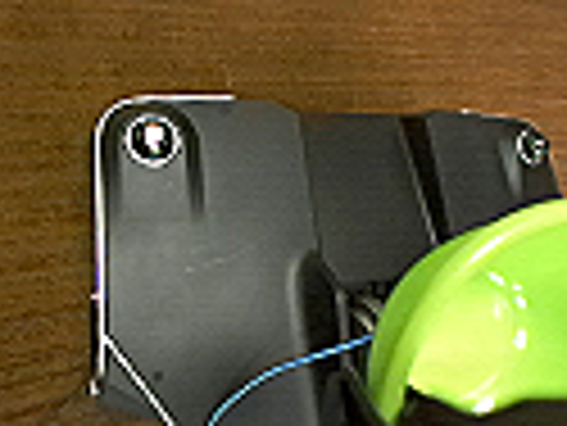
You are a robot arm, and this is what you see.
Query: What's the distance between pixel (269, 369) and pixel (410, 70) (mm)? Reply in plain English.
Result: The 3D distance between pixel (269, 369) and pixel (410, 70) comes to 567 mm.
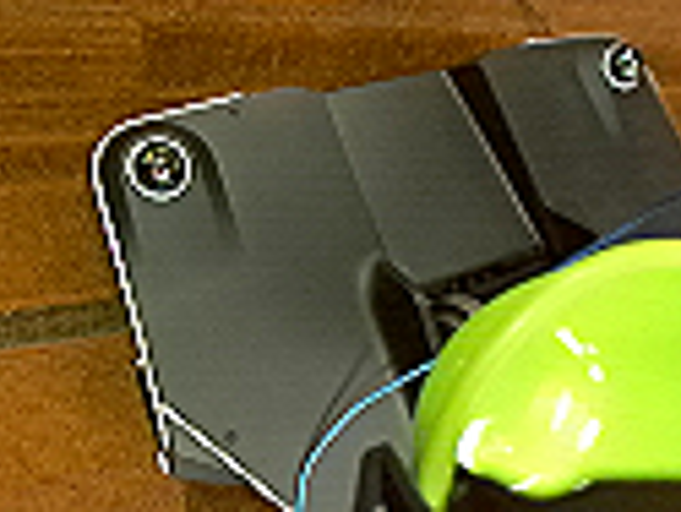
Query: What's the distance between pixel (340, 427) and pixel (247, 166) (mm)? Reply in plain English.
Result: The 3D distance between pixel (340, 427) and pixel (247, 166) comes to 243 mm.
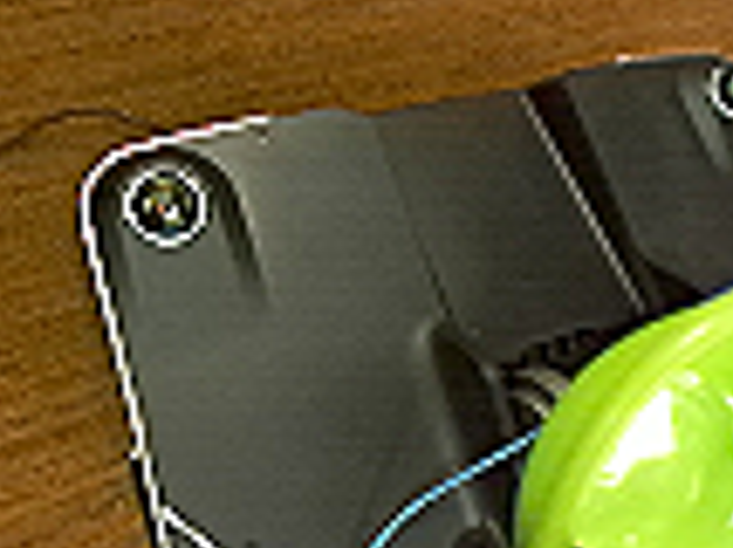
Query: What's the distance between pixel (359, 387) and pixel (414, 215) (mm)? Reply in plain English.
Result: The 3D distance between pixel (359, 387) and pixel (414, 215) comes to 164 mm.
